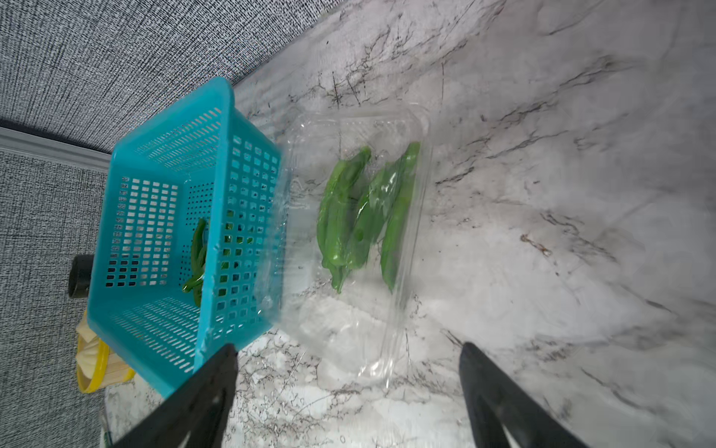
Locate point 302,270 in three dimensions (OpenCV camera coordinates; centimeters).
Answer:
(-5.1, 5.5, 27.9)

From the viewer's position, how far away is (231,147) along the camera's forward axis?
219 mm

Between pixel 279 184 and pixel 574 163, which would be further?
pixel 279 184

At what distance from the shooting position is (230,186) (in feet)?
0.733

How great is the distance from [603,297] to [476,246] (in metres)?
0.071

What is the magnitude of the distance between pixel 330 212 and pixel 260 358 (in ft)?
0.656

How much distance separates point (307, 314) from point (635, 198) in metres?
0.265

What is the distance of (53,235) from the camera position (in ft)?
1.991

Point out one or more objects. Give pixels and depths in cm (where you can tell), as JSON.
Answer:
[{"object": "teal basket", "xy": [155, 310], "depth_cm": 36.1}, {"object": "clear clamshell container", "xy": [358, 314]}]

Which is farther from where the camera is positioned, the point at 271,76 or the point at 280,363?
the point at 271,76

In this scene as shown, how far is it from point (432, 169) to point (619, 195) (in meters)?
0.113

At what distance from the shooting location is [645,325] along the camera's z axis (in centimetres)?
13.6

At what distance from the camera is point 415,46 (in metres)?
0.234

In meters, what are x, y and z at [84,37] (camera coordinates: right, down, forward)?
(-0.397, -0.251, 0.376)

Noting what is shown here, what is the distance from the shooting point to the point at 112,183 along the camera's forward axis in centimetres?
38.3

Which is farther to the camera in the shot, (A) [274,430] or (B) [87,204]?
(B) [87,204]

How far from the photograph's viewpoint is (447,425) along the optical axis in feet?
0.598

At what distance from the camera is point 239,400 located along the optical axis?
0.313m
